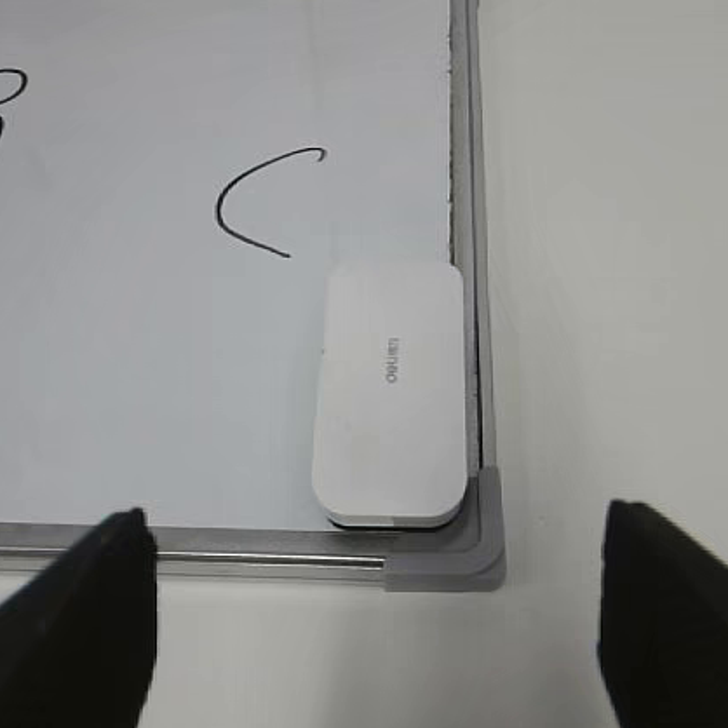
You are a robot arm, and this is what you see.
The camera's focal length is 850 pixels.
Question: dist the eraser at pixel x=389, y=390 to the white table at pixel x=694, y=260, in millimeters? Return JSON.
Answer: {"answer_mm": 179}

Question: Determine the physical width of the eraser. Give it in millimeters. Return JSON.
Answer: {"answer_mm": 62}

Question: How far does the white table lie from the point of view of this shot, in millimeters? Return JSON.
Answer: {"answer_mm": 424}

